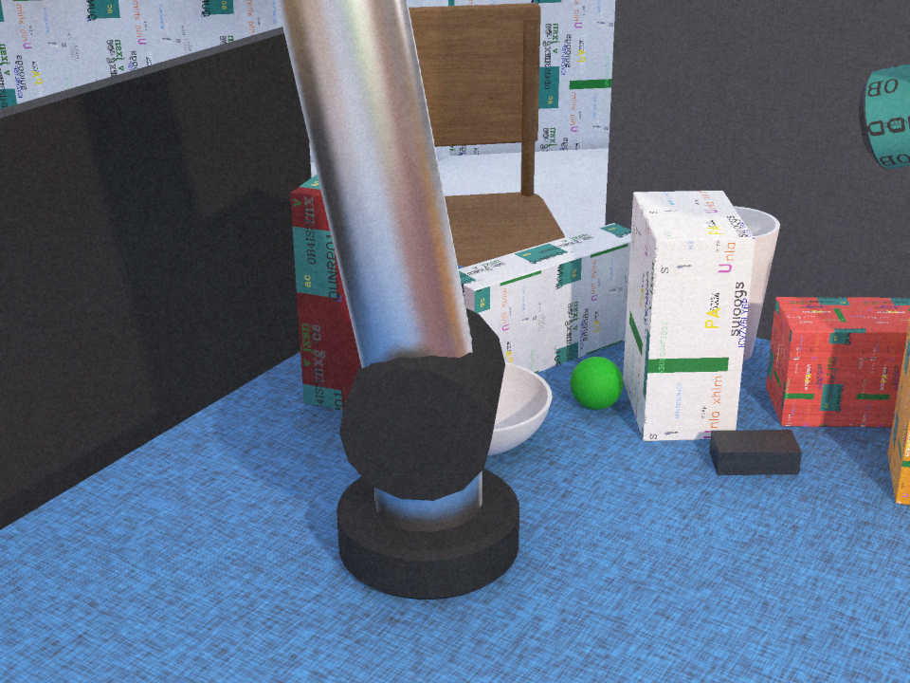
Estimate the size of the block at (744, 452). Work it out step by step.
True span: about 6.2 cm
Opposite edges: (709, 452), (801, 452)
Span in the image = 801 - 709 = 92 px
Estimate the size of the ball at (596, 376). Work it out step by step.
True span: about 3.9 cm
Opposite edges: (596, 357), (596, 409)
Span in the image = 409 - 357 = 52 px
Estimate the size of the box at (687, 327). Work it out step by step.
True span: about 18.1 cm
Opposite edges: (681, 439), (695, 190)
Span in the image = sqrt((695 - 681)^2 + (439 - 190)^2) = 249 px
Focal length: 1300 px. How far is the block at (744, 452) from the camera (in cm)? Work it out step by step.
Depth = focal length * true span / span in the image = 1300 * 6.2 / 92 = 87.6 cm
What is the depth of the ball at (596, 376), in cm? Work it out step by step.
Depth = focal length * true span / span in the image = 1300 * 3.9 / 52 = 97.5 cm
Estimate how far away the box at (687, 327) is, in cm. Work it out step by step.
Depth = focal length * true span / span in the image = 1300 * 18.1 / 249 = 94.5 cm
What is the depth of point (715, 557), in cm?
81.1
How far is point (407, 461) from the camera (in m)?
0.740
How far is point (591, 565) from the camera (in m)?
0.803
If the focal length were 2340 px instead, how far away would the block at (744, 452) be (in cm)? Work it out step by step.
Depth = focal length * true span / span in the image = 2340 * 6.2 / 92 = 157.7 cm
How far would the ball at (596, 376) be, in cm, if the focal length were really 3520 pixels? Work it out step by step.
Depth = focal length * true span / span in the image = 3520 * 3.9 / 52 = 264.0 cm
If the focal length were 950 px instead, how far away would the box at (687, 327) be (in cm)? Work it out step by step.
Depth = focal length * true span / span in the image = 950 * 18.1 / 249 = 69.1 cm
